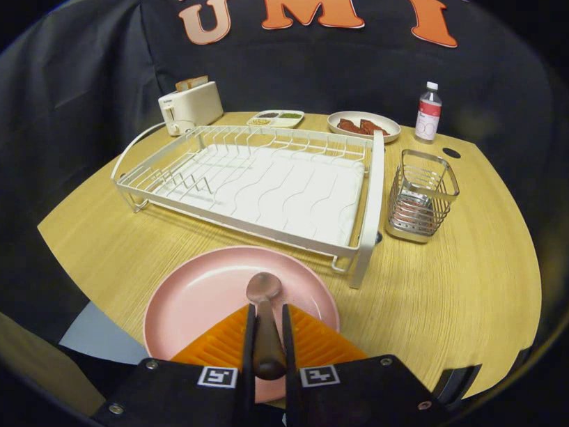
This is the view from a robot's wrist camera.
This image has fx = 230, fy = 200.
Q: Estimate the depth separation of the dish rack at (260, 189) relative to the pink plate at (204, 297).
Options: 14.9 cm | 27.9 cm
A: 14.9 cm
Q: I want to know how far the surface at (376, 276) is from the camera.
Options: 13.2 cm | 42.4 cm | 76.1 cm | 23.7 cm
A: 23.7 cm
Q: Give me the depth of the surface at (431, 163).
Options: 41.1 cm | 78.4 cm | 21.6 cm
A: 41.1 cm
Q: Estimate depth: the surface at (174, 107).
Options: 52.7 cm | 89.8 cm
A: 52.7 cm
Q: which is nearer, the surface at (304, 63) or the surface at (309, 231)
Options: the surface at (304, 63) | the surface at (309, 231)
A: the surface at (309, 231)
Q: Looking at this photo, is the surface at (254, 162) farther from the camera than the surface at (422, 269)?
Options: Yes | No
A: Yes
